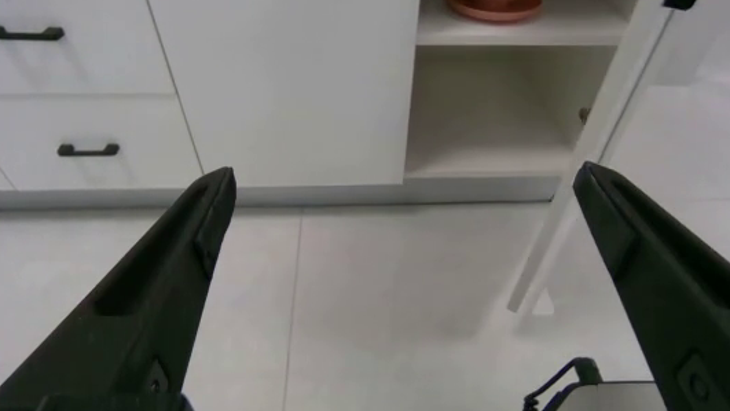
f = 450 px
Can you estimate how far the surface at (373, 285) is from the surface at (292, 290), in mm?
154 mm.
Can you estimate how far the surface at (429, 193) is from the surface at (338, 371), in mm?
431 mm.
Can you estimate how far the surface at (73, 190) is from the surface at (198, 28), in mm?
509 mm.
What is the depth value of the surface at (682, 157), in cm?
118.6 cm.
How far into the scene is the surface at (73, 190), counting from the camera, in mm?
964 mm.
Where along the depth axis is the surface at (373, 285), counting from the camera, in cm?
87.3 cm.
